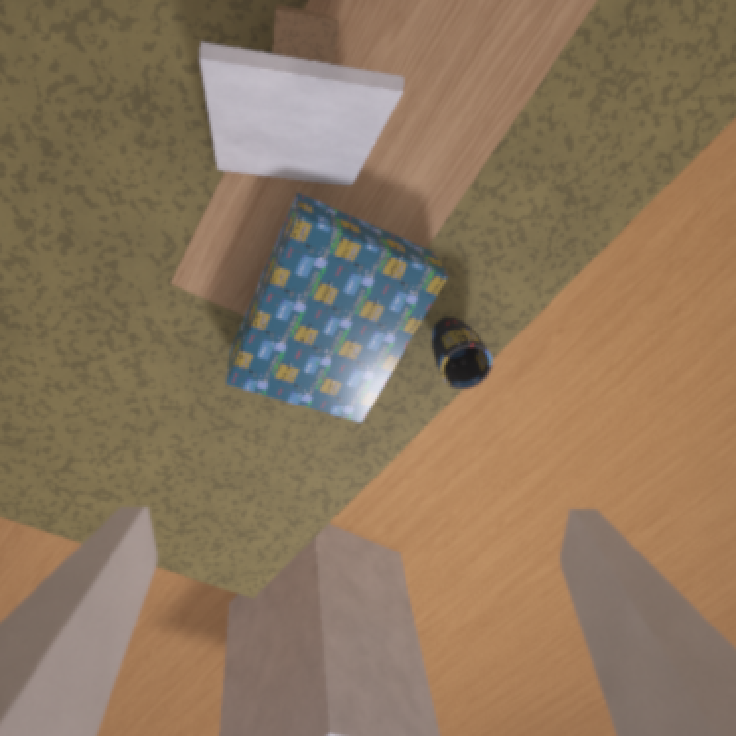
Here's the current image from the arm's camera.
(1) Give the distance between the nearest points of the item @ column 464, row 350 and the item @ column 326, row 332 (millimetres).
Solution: 38
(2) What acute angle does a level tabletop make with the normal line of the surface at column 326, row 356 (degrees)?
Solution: 90
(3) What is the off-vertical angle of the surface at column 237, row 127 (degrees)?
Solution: 35
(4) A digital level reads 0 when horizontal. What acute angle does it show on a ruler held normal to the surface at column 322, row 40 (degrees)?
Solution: 90
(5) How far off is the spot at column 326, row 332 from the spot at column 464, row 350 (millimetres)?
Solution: 179
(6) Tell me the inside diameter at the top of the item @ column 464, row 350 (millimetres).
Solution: 51
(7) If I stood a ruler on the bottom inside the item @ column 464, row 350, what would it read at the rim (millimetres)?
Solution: 77
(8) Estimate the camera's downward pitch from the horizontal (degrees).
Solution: 54
